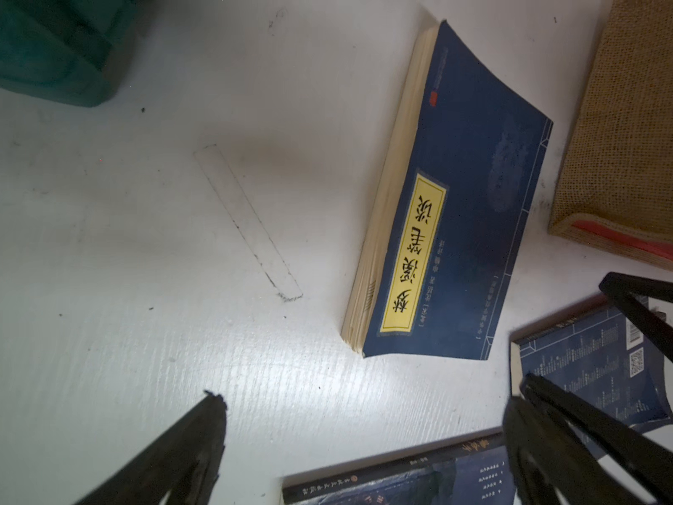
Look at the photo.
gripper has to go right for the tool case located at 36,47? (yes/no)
No
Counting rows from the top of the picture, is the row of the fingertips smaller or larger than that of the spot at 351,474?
Smaller
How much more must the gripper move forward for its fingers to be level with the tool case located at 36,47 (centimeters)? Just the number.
3.6
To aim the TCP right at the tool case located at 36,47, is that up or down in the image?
up
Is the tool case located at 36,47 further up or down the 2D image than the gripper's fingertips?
Up
